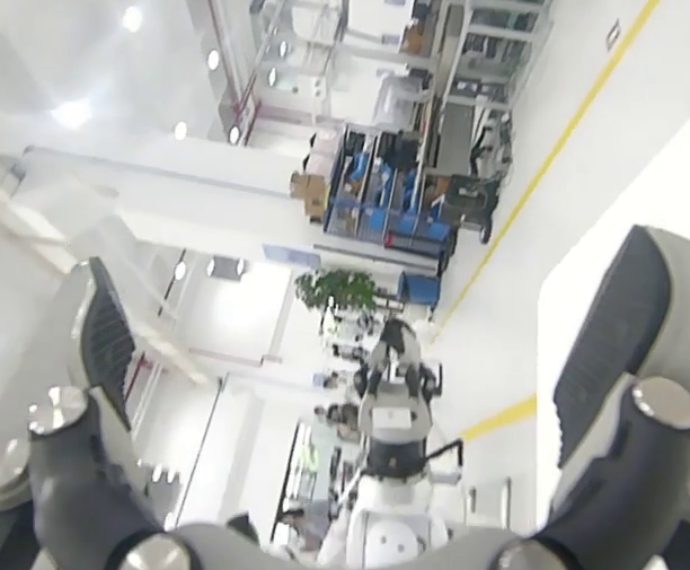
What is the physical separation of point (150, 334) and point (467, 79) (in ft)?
18.598

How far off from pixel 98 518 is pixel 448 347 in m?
5.332

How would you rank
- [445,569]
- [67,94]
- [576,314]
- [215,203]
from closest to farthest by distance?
[445,569], [576,314], [67,94], [215,203]

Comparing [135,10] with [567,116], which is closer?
[567,116]

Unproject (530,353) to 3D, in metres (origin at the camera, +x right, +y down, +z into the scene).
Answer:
(1.056, 0.365, 2.904)

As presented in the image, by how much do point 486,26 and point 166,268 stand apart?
581.3cm

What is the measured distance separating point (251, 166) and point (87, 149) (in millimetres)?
1881

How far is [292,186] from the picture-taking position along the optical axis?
5.770 metres

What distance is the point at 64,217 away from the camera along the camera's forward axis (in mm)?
5491

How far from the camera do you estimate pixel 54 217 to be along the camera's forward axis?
5.360m

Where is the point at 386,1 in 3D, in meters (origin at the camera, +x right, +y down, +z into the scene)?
(0.385, -2.657, 4.366)

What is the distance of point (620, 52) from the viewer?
2.324 m

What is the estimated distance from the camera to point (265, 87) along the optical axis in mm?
6675

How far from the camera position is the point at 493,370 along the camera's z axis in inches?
141.22

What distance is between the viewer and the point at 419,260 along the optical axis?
598.2 cm

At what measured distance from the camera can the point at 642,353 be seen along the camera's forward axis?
0.272ft

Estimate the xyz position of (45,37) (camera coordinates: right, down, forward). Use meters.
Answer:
(-2.802, -2.334, 4.451)

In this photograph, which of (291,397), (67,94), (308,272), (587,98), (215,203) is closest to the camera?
(587,98)

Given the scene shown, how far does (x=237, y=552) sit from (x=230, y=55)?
758.4 cm

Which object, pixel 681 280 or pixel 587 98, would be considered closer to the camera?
pixel 681 280

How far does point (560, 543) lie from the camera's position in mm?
68

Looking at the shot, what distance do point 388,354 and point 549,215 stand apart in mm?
2734

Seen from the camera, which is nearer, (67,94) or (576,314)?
(576,314)
